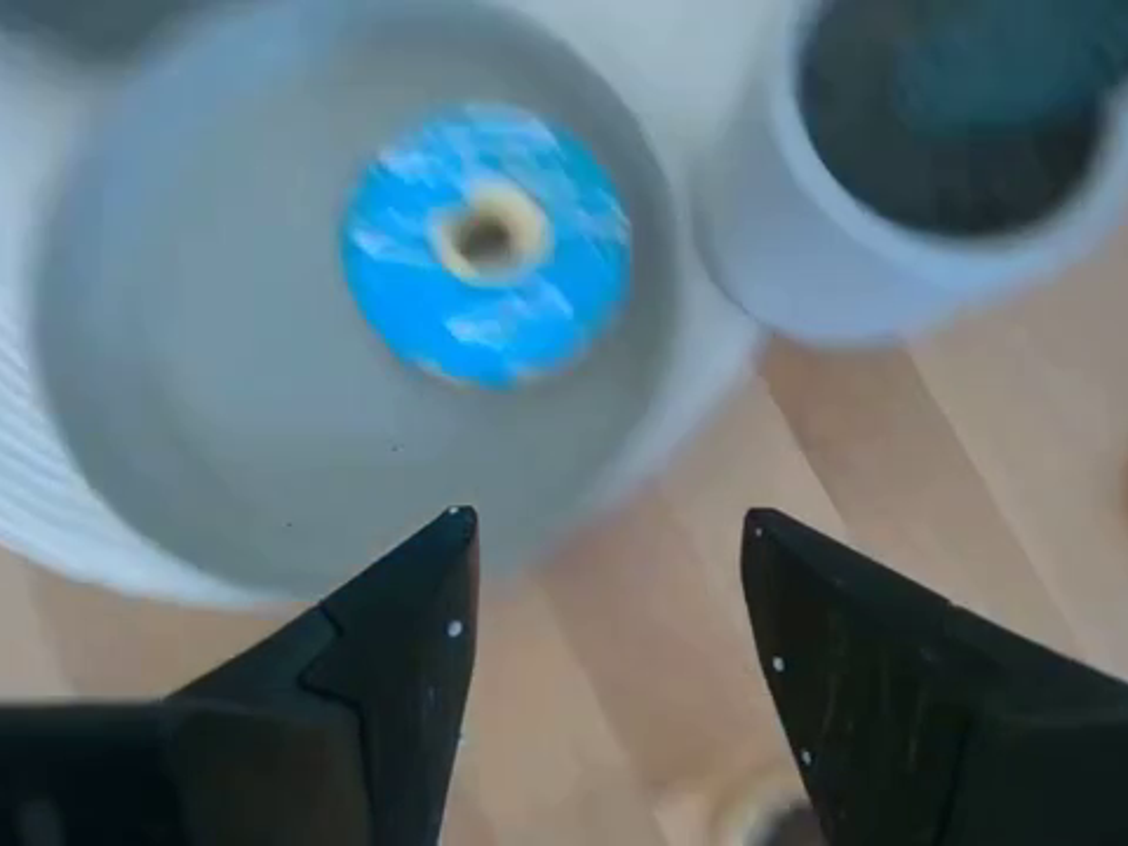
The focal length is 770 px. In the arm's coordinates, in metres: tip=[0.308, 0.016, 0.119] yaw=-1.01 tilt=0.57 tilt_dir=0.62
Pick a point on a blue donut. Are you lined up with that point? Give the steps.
Blue donut: pixel (487, 236)
Going straight down, the gripper lands at: (606, 570)
Error right in the picture ≈ -0.034 m
Error up in the picture ≈ 0.094 m
Picture right, in the arm's axes = (cos(yaw), sin(yaw)) = (cos(-1.01), sin(-1.01)) = (0.532, -0.847)
Picture up, in the arm's axes = (-sin(yaw), cos(yaw)) = (0.847, 0.532)
Move = error right * picture right + error up * picture up = -0.034 * (0.532, -0.847) + 0.094 * (0.847, 0.532) = (0.062, 0.079) m
Goal = tip + move = (0.308, 0.016) + (0.062, 0.079) = (0.370, 0.095) m
Length of the move = sqrt(0.062^2 + 0.079^2) = 0.100 m
Lined up (within 0.02 m)? 0.100 >= 0.02, so no
